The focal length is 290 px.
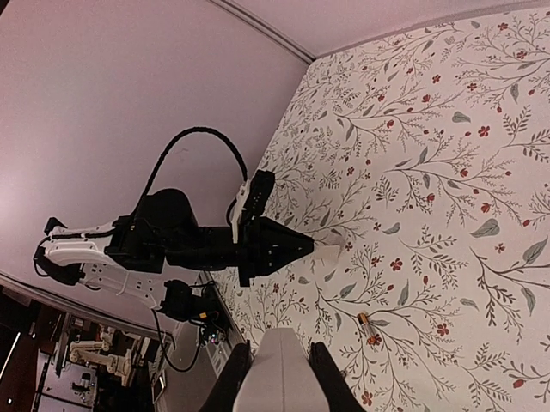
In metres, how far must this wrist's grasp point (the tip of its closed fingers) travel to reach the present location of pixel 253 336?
0.480

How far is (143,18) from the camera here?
64.6cm

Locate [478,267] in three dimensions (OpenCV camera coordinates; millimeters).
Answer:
(206, 64, 247)

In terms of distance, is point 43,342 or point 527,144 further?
point 43,342

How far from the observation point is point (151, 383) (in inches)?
36.45

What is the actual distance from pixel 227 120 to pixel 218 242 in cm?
53.1

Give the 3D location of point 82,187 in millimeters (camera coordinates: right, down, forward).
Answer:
(-531, -48, 686)

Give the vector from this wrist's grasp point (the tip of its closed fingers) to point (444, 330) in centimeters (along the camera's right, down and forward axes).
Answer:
(17.2, 7.7, 15.6)

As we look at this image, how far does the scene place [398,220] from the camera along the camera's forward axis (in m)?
0.363

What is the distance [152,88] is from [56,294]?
0.681 metres

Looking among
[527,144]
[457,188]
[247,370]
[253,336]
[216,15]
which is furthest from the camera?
[216,15]

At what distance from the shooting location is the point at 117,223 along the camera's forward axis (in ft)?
1.322

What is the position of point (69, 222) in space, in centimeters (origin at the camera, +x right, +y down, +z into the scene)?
(-58.0, 5.0, 68.1)

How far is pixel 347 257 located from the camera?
1.359 feet

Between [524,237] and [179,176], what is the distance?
2.584ft

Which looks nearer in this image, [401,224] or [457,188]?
[457,188]

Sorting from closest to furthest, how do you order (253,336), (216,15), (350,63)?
(253,336), (350,63), (216,15)

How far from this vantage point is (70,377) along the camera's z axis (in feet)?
9.373

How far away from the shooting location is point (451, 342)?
238 millimetres

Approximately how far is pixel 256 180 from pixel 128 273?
40.1 cm

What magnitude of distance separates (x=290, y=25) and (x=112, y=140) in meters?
0.592

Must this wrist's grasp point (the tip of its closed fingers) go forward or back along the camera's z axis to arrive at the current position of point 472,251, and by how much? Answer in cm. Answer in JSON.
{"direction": "forward", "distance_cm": 16.7}

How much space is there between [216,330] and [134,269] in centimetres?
31.1

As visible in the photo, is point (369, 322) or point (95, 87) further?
point (95, 87)

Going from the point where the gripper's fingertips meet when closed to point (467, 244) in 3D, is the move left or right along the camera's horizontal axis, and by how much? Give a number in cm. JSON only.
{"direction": "right", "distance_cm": 20.3}

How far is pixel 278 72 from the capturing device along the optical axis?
848mm

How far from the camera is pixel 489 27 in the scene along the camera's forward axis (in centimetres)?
31.0
